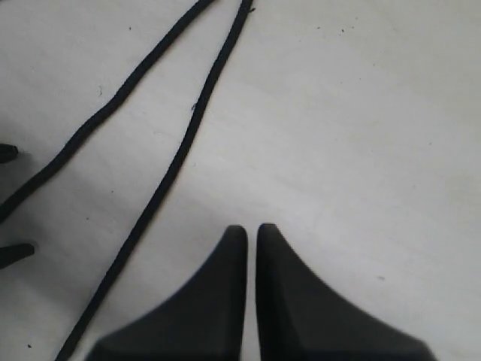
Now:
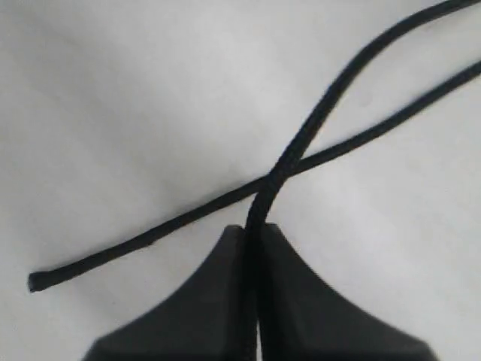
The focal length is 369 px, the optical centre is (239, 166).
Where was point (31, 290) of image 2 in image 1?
out of view
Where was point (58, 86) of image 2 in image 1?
out of view
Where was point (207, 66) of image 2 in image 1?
out of view
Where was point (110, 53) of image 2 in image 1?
out of view
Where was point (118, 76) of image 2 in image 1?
out of view
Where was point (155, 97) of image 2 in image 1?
out of view
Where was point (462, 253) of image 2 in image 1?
[221, 194]
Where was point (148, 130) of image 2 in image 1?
out of view
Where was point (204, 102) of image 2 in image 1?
out of view
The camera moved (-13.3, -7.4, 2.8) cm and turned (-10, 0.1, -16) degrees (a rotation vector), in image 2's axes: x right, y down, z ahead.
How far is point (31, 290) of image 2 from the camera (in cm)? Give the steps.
In image 1: out of view, so can't triangulate
Depth ≈ 19.5 cm
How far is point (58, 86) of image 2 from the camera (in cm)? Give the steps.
In image 1: out of view, so can't triangulate
Depth ≈ 18.6 cm
